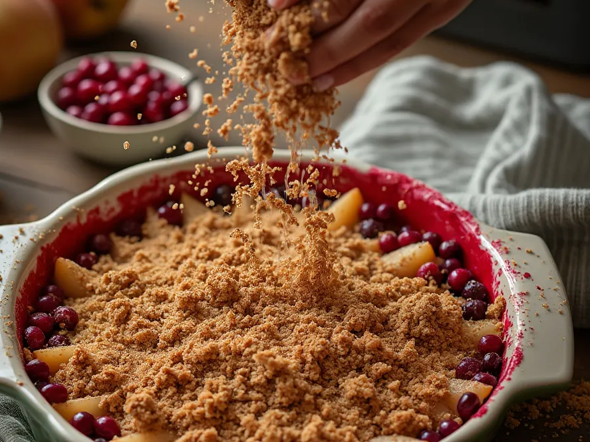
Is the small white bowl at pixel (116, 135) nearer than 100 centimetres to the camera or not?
Yes.

